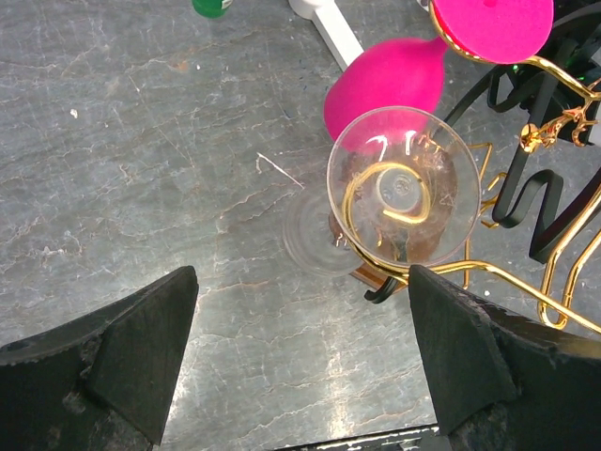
Measured in 3D, the distance from the spot at pixel 516,223 to the spot at pixel 575,349 is 19.7 cm.
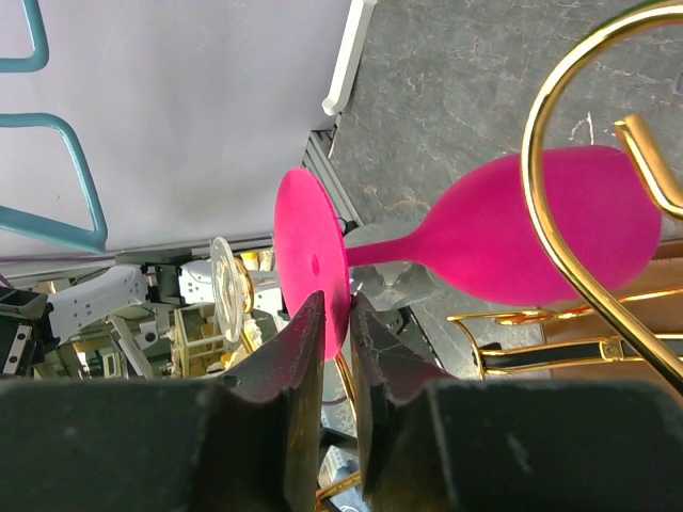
Measured in 3D, the distance from the spot at pixel 597,366 to the spot at pixel 437,93 is 32.5 cm.
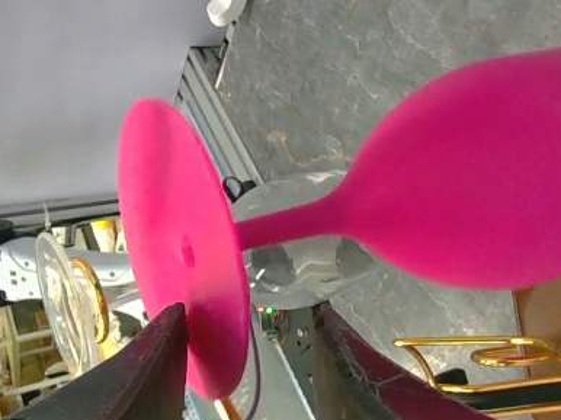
Measured in 3D, the distance from the spot at pixel 237,307 to the spot at pixel 494,220 is 8.3 cm.
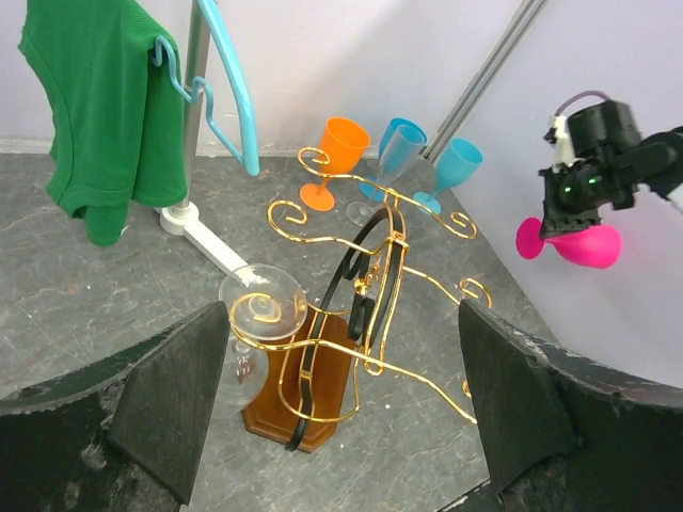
Measured in 3D, the distance from the spot at pixel 245,312 to the spot at pixel 31,106 is 56.2 cm.
